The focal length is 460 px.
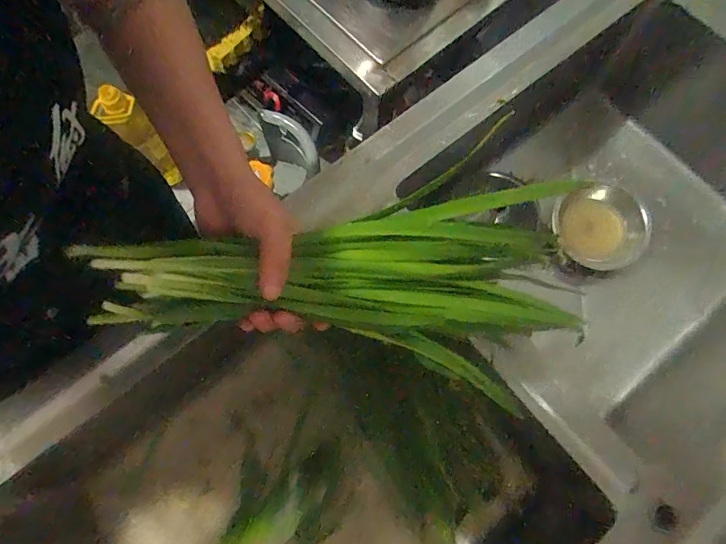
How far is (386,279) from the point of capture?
0.325m

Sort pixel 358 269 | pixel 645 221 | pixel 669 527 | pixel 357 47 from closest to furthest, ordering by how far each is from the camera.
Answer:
pixel 358 269, pixel 669 527, pixel 357 47, pixel 645 221

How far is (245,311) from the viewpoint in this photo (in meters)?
0.318

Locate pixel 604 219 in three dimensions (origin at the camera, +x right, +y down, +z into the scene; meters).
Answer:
(0.375, -0.082, 0.709)

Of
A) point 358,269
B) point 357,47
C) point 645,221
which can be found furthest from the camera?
point 645,221

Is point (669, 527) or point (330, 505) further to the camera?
point (330, 505)

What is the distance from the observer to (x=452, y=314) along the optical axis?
1.106 ft

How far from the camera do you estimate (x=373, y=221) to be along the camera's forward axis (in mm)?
319

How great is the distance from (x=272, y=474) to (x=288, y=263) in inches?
17.56

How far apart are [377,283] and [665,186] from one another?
28.02 inches

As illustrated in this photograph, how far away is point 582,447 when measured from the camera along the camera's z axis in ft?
1.492

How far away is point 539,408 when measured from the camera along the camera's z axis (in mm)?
465

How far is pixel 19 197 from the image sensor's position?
1.198 ft

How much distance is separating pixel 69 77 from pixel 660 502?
0.632 meters

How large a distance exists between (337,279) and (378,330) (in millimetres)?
48

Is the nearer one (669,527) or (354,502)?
(669,527)

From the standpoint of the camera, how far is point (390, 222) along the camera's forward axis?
12.69 inches

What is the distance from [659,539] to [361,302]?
38.7cm

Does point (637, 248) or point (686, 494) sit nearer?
point (686, 494)

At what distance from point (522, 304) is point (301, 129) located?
1.421 feet

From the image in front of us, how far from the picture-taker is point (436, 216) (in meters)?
0.326

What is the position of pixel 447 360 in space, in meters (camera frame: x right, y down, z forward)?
(0.064, 0.067, 0.345)

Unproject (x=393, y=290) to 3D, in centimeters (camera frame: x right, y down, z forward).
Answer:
(2.2, 1.3, 32.7)
